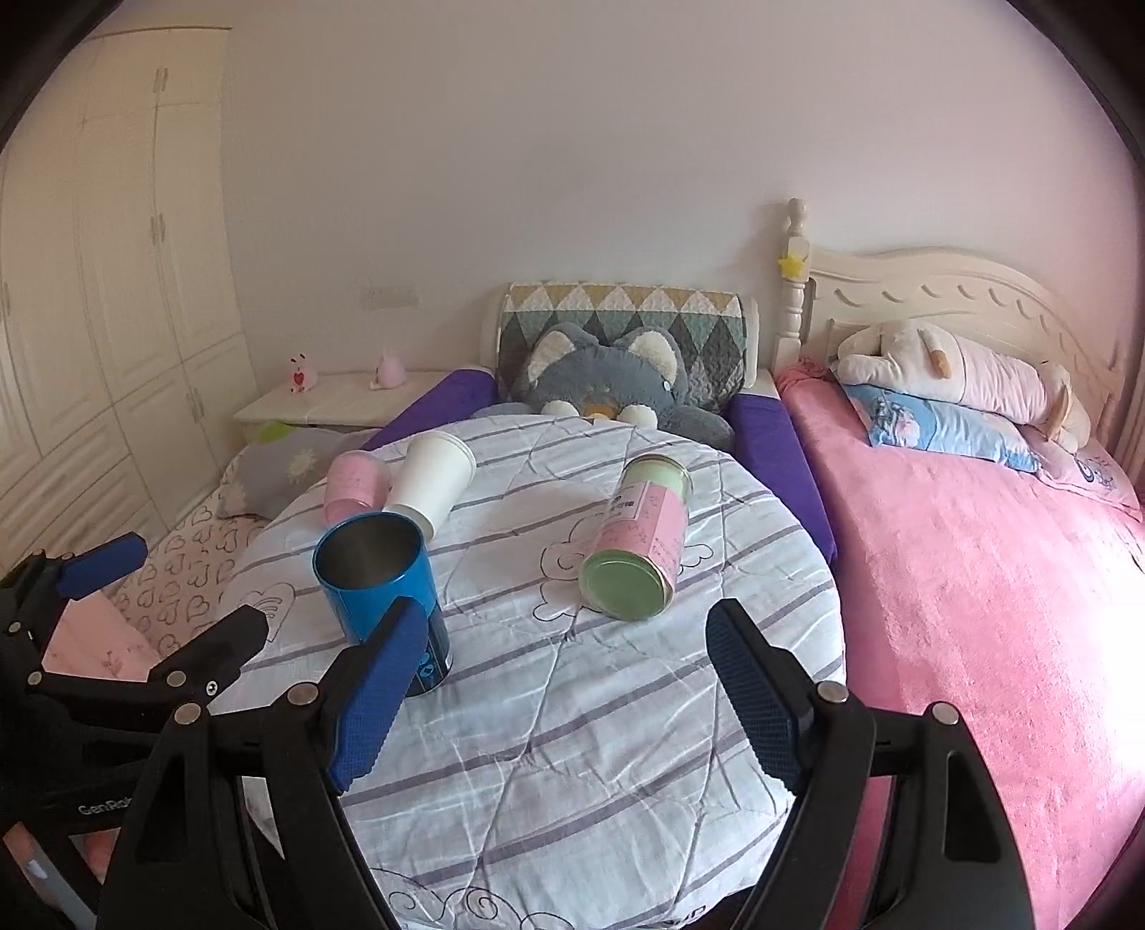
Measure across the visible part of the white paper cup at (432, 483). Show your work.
True size ≈ 6.2 cm
Edges: (402, 463), (458, 500)
Size in the image = √((458 − 402)² + (500 − 463)²) = 67 px
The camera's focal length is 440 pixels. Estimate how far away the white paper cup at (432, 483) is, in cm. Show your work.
Depth = focal length × true size ÷ size in the image = 440 × 6.2 ÷ 67 = 40.7 cm
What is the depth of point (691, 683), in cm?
25.5
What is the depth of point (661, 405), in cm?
98.1
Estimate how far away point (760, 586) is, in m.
0.32
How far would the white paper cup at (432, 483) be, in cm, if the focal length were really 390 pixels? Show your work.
Depth = focal length × true size ÷ size in the image = 390 × 6.2 ÷ 67 = 36.1 cm
